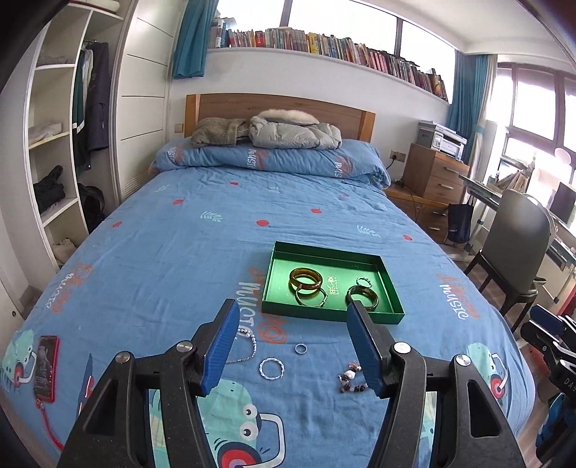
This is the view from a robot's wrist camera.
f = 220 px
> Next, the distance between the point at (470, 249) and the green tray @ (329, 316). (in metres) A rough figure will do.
Approximately 2.0m
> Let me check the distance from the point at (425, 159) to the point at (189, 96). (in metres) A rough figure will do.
Approximately 2.0m
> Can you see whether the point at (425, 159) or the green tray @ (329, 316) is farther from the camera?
The point at (425, 159)
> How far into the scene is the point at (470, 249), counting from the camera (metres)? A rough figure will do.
Approximately 1.6m
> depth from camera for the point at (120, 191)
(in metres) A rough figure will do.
Approximately 1.1m
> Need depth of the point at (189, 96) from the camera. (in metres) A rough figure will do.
Approximately 1.4m
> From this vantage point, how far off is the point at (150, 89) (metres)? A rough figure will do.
Approximately 1.1m
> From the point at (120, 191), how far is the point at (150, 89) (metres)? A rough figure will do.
Approximately 0.8m
